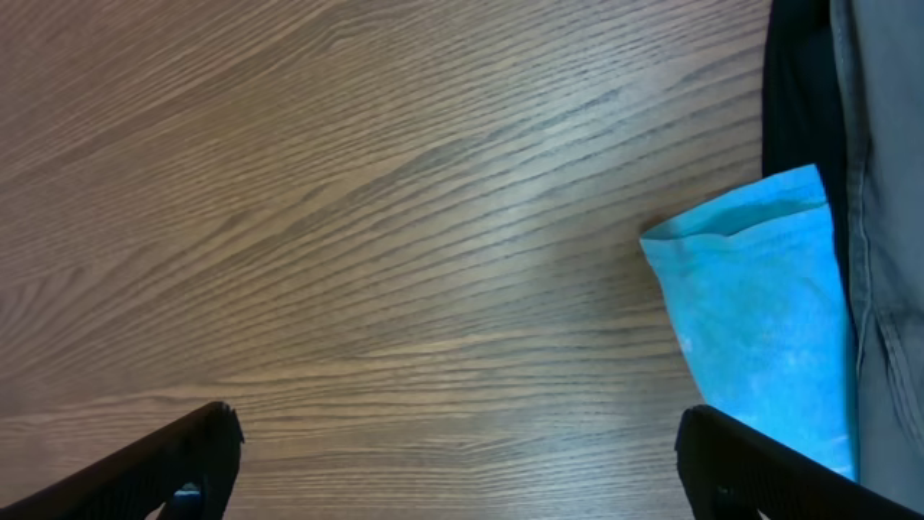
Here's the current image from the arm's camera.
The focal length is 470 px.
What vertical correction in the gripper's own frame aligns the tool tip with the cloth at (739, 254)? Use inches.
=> You'd move 1.0 inches down.
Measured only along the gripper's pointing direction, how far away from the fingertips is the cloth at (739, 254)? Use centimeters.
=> Still 14.4 centimeters.
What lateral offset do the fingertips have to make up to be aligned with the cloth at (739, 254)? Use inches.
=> Roughly 5.6 inches right for the cloth at (739, 254).
